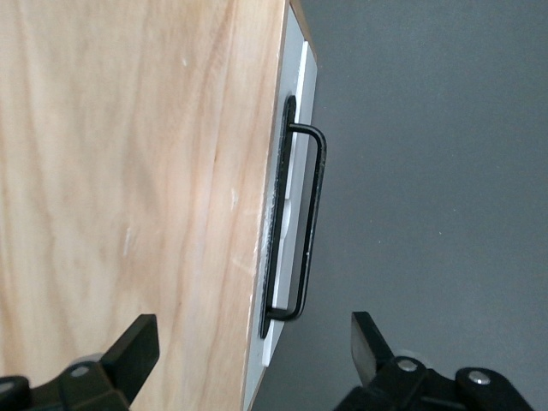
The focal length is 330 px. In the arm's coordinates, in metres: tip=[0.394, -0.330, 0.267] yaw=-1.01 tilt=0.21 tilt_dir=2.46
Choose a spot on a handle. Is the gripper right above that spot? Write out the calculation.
Handle: at (308, 223)
Where the gripper would land: (310, 223)
Error right in the picture ~ 0.015 m
Error up in the picture ~ 0.033 m
Picture right, in the arm's axes = (cos(yaw), sin(yaw)) = (cos(-1.01), sin(-1.01)) = (0.532, -0.847)
Picture up, in the arm's axes = (-sin(yaw), cos(yaw)) = (0.847, 0.532)
Move = error right * picture right + error up * picture up = 0.015 * (0.532, -0.847) + 0.033 * (0.847, 0.532) = (0.036, 0.005) m
Goal = tip + move = (0.394, -0.330) + (0.036, 0.005) = (0.430, -0.325) m
Distance to move = sqrt(0.036**2 + 0.005**2) = 0.036 m
Lined up (within 0.02 m)? 0.036 >= 0.02, so no
